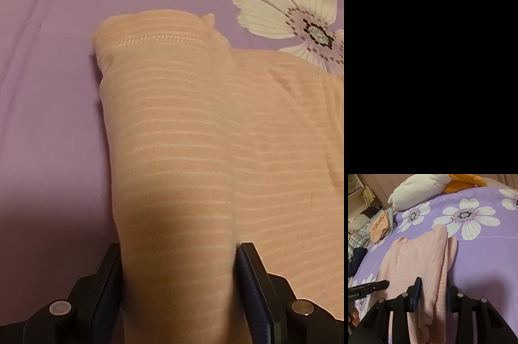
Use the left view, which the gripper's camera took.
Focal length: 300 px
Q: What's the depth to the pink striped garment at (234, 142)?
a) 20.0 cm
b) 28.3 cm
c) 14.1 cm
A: c
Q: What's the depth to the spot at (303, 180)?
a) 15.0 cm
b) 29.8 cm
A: a
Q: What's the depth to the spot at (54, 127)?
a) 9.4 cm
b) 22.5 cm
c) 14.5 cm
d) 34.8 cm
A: c
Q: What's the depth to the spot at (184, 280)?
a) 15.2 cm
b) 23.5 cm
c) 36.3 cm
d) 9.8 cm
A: d
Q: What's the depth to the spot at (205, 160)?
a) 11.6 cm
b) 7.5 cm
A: a
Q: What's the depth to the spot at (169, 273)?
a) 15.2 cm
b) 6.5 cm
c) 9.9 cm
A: c
